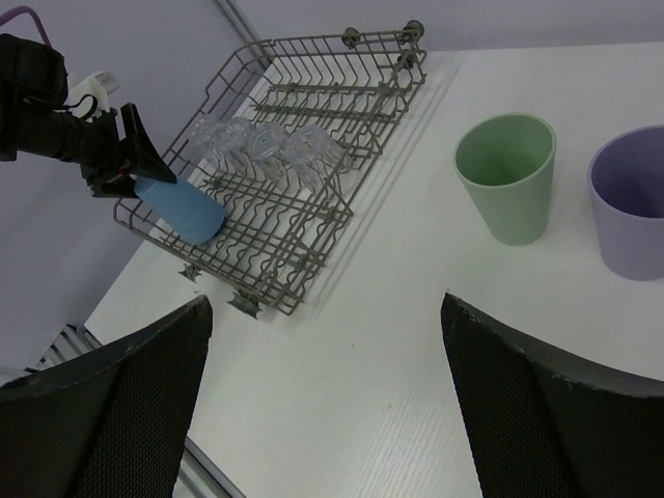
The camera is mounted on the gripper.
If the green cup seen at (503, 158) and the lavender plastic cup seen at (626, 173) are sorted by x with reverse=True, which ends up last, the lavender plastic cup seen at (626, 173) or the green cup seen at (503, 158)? The green cup
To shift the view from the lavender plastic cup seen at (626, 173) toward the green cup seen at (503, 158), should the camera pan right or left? Left
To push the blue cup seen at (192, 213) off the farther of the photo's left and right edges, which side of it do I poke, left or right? Left
